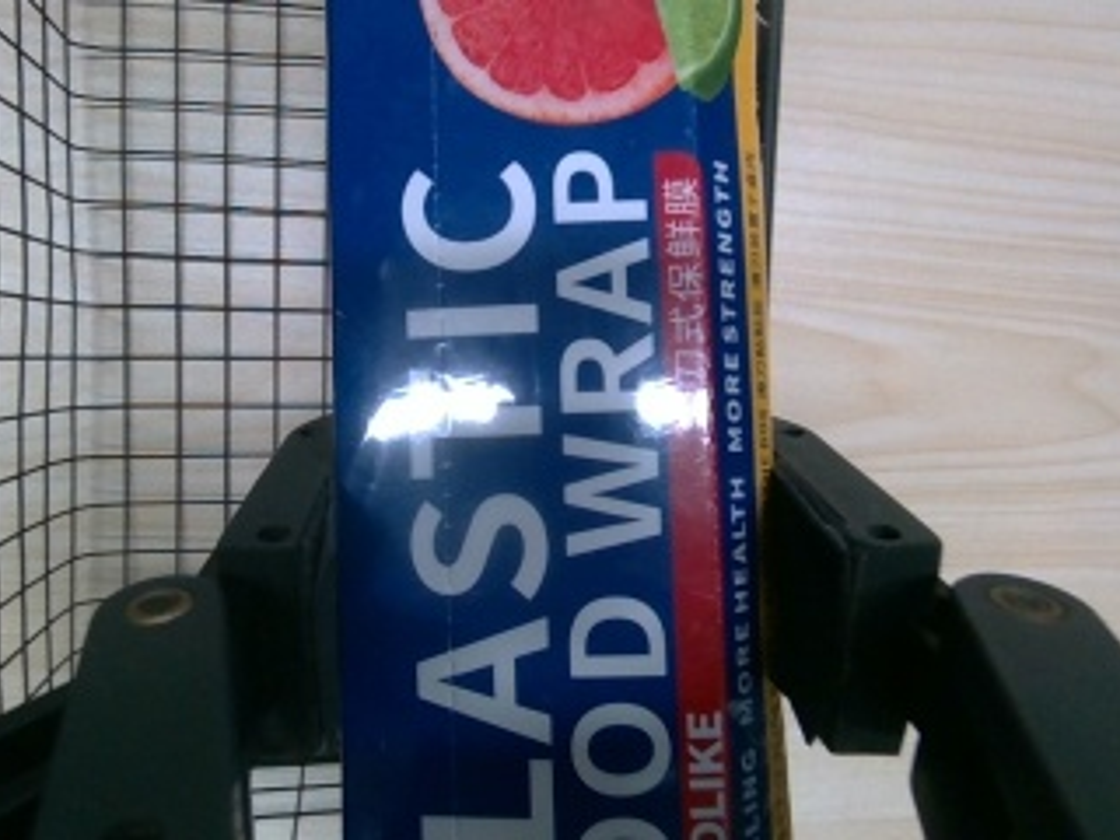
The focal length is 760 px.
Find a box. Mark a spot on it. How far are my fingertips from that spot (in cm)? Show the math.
Where the fingertips would meet: pixel (541, 463), depth ≈ 11.2 cm
Box: pixel (547, 211), depth ≈ 7.4 cm
Ahead = object depth - fingertip depth = 7.4 - 11.2 = -3.8 cm
Right of the fingertips ≈ -0.3 cm
Down from the fingertips ≈ -2.7 cm
Distance = sqrt(ahead^2 + right^2 + down^2) = sqrt((-3.8)^2 + (-0.3)^2 + (-2.7)^2) = 4.7 cm
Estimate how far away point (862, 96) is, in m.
0.218
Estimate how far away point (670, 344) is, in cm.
7.3
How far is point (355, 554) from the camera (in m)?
0.074
